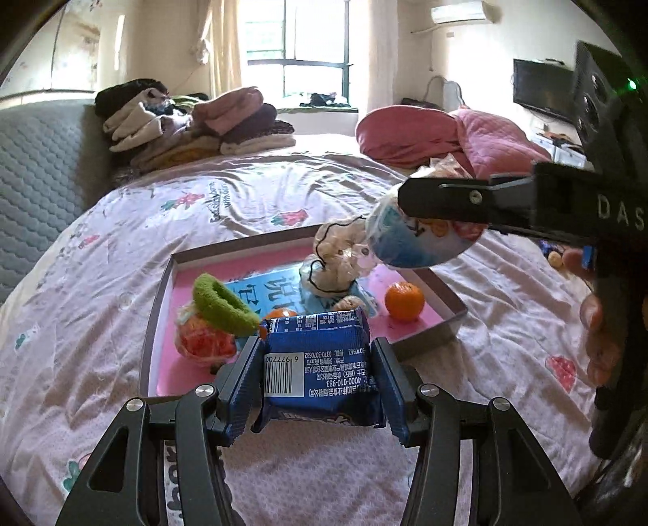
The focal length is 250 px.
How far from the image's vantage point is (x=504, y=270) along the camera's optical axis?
308mm

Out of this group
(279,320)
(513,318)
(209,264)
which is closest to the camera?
(279,320)

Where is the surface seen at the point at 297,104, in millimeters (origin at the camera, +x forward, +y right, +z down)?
(2479, -268, -2090)

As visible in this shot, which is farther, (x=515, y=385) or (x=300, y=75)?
(x=300, y=75)

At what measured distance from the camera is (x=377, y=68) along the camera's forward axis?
6.814 feet

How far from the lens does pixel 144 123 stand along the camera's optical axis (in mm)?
803

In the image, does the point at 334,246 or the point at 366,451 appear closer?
the point at 366,451

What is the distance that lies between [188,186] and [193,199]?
12.4 cm

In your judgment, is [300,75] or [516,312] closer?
[516,312]

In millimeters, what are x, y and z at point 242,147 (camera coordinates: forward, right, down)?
(1020, -365, -611)

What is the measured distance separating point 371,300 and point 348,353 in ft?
0.55

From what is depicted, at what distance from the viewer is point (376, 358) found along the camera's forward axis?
107 mm

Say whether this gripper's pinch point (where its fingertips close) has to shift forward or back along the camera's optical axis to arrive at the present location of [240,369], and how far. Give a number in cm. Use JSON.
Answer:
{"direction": "back", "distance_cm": 4.1}

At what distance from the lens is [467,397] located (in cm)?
17.0

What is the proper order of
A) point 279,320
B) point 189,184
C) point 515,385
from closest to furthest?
point 279,320 → point 515,385 → point 189,184

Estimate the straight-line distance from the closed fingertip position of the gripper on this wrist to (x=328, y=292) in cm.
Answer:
13.6

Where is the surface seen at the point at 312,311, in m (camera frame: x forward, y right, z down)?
(0.259, -0.008, 0.035)

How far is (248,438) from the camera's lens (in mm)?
153

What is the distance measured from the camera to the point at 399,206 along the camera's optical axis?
110 millimetres

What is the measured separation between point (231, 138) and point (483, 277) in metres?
1.17

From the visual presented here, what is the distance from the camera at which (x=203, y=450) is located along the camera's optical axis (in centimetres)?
4.9

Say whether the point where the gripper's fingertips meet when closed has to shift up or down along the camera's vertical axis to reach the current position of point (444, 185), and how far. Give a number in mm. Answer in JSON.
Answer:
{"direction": "up", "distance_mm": 73}

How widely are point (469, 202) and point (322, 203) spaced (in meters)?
0.43

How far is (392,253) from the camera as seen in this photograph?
0.12 meters

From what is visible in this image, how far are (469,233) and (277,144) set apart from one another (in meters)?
1.20

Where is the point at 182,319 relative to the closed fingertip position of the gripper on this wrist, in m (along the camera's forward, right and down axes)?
(0.053, -0.115, 0.000)

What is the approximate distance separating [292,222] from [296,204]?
76 millimetres
